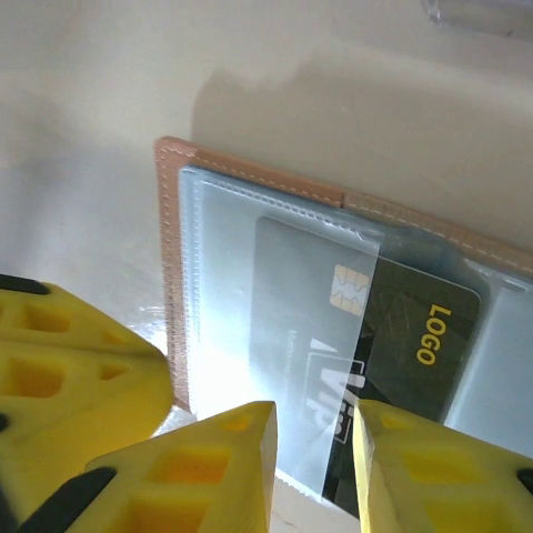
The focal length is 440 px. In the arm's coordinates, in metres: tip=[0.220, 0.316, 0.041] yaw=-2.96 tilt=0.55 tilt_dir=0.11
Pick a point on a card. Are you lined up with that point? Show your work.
Card: pixel (423, 322)
Going straight down, the gripper lands at: (354, 376)
Error right in the picture ≈ 0.015 m
Error up in the picture ≈ 0.020 m
Picture right, in the arm's axes = (cos(yaw), sin(yaw)) = (cos(-2.96), sin(-2.96)) = (-0.984, -0.181)
Picture up, in the arm's axes = (-sin(yaw), cos(yaw)) = (0.181, -0.984)
Move = error right * picture right + error up * picture up = 0.015 * (-0.984, -0.181) + 0.020 * (0.181, -0.984) = (-0.011, -0.022) m
Target = tip + move = (0.220, 0.316) + (-0.011, -0.022) = (0.209, 0.294) m
Distance to move = sqrt((-0.011)^2 + (-0.022)^2) = 0.025 m
Lined up (within 0.02 m)? 0.025 >= 0.02, so no
